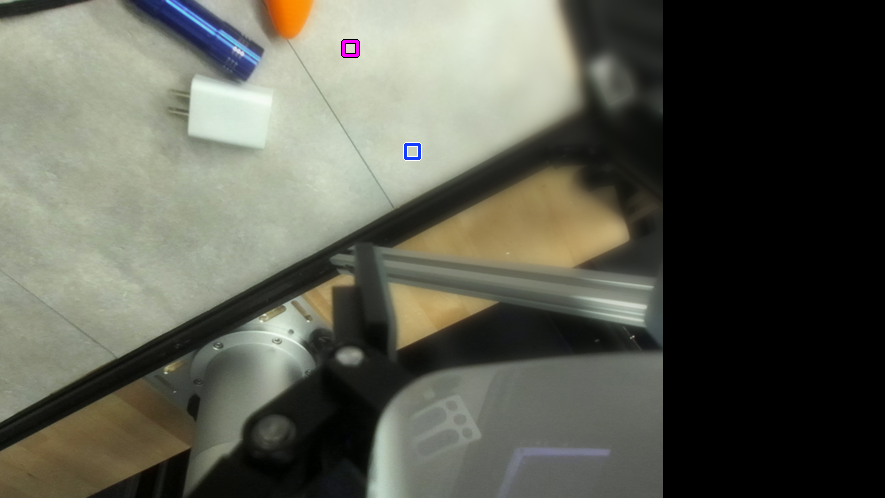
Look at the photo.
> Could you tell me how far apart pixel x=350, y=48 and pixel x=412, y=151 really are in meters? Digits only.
0.089
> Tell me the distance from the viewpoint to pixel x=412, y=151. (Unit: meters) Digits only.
0.377
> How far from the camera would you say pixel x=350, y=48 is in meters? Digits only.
0.333
